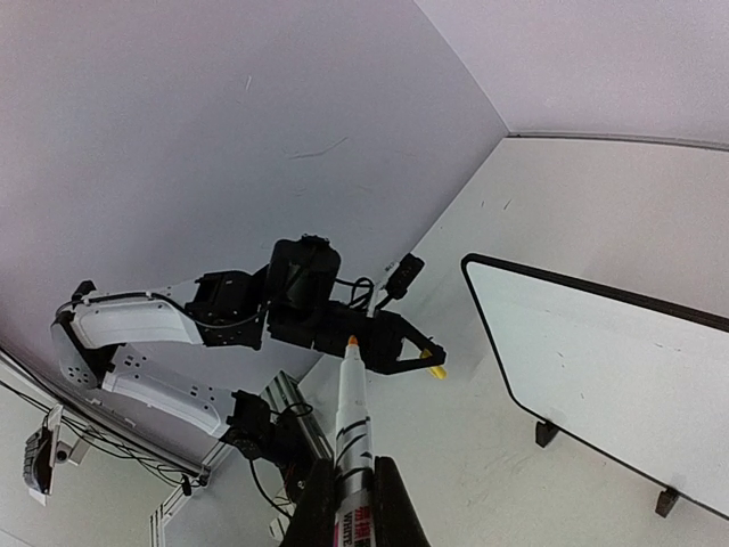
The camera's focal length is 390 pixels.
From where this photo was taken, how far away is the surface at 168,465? 718 millimeters
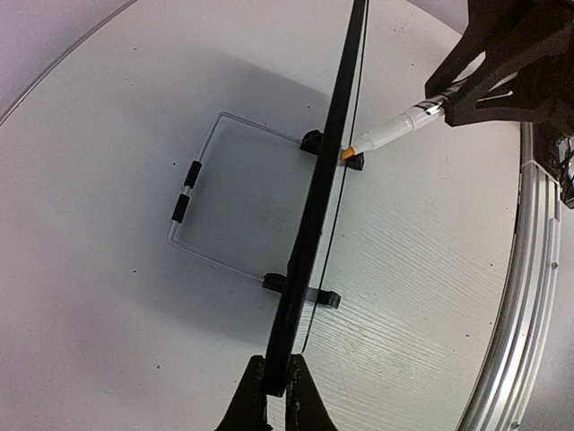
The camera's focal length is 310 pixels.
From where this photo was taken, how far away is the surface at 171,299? 265 millimeters
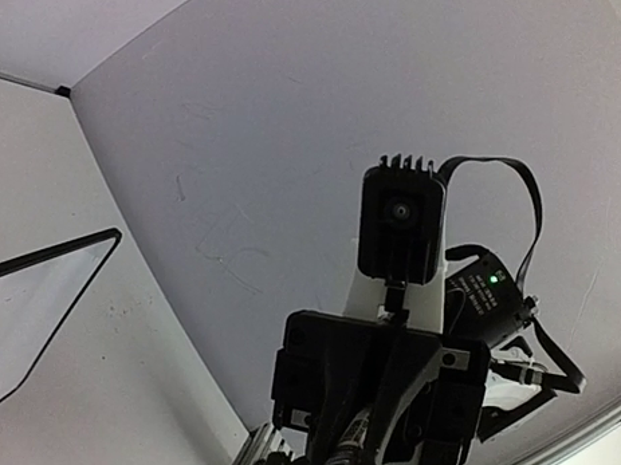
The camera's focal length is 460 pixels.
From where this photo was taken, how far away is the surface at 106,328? 572 millimeters
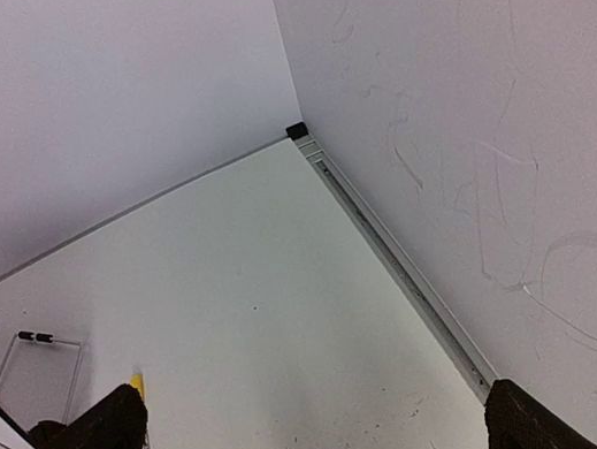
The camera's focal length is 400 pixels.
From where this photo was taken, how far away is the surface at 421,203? 334 millimeters
